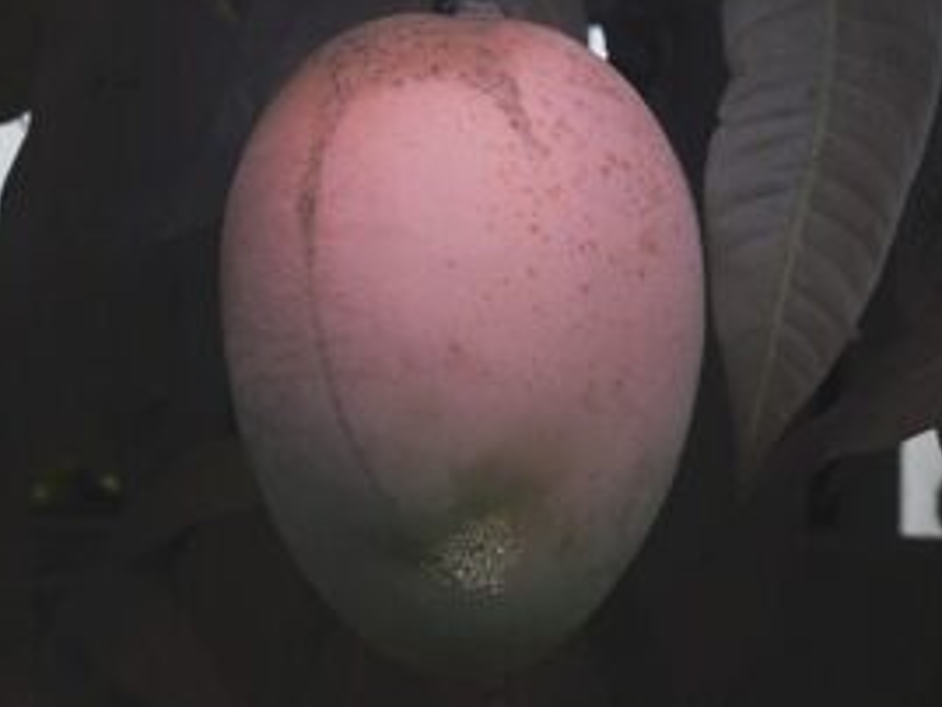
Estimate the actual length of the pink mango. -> approximately 9.9 centimeters
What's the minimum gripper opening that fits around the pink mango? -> approximately 7.1 centimeters
